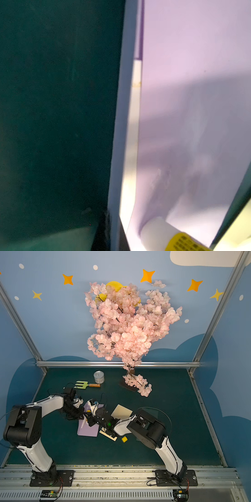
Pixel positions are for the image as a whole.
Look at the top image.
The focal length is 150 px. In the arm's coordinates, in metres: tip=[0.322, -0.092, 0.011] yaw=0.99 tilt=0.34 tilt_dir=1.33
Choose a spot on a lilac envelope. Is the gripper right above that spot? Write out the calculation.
Lilac envelope: pixel (213, 72)
Spot straight below the gripper: (109, 209)
Error right in the picture ≈ 0.056 m
Error up in the picture ≈ 0.075 m
Picture right, in the arm's axes = (cos(yaw), sin(yaw)) = (cos(0.99), sin(0.99)) = (0.549, 0.836)
Picture up, in the arm's axes = (-sin(yaw), cos(yaw)) = (-0.836, 0.549)
Move = error right × picture right + error up × picture up = 0.056 × (0.549, 0.836) + 0.075 × (-0.836, 0.549) = (-0.032, 0.088) m
New position = tip + move = (0.322, -0.092) + (-0.032, 0.088) = (0.290, -0.004) m
Distance to move = √((-0.032)² + 0.088²) = 0.094 m
Lined up (within 0.02 m)? 0.094 ≥ 0.02, so no
